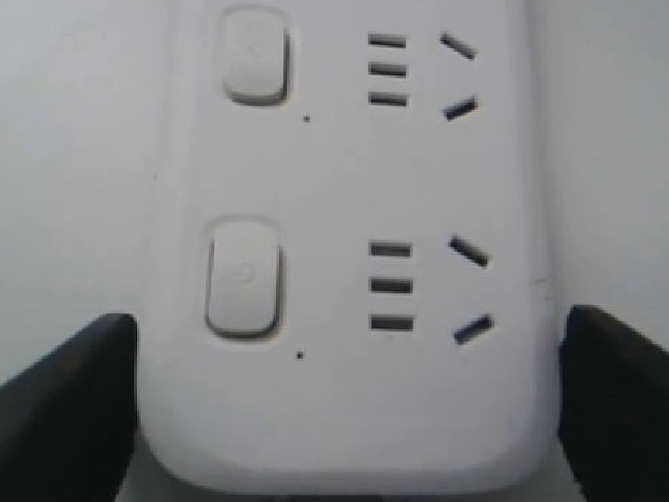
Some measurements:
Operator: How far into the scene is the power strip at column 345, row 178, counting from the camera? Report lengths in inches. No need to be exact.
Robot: 5 inches
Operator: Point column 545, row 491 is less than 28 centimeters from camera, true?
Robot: yes
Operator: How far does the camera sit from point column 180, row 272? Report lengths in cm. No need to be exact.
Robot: 12 centimeters
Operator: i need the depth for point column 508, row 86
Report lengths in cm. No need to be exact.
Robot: 14 centimeters
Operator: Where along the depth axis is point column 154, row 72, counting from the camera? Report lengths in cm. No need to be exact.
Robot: 15 centimeters
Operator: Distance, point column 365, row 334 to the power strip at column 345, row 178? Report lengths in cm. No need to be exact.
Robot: 3 centimeters
